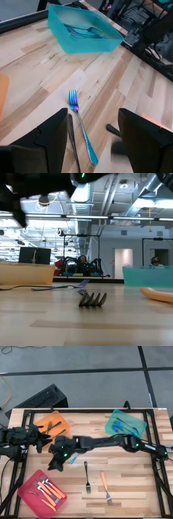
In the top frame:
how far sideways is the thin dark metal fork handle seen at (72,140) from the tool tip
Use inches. 1.0 inches to the left
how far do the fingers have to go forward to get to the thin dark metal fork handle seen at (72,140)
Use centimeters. 17.5 centimeters
